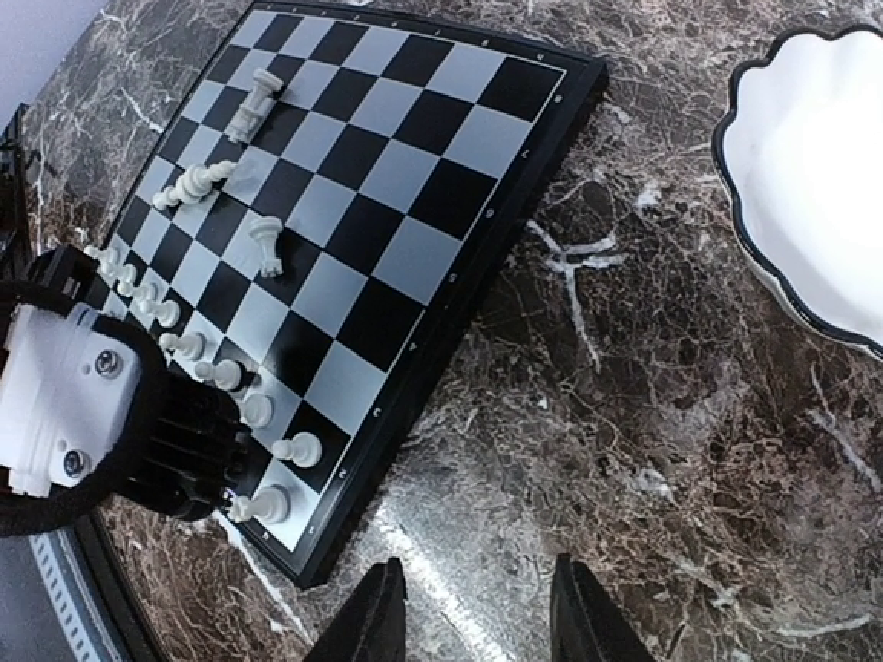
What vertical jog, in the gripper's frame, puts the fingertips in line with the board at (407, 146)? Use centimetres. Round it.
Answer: Up 6cm
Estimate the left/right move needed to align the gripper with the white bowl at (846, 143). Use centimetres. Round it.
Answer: Right 16cm
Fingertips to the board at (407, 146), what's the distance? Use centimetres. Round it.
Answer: 20cm
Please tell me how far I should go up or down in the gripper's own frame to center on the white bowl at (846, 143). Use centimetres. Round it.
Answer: Up 8cm
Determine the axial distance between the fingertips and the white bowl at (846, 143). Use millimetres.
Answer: 137mm
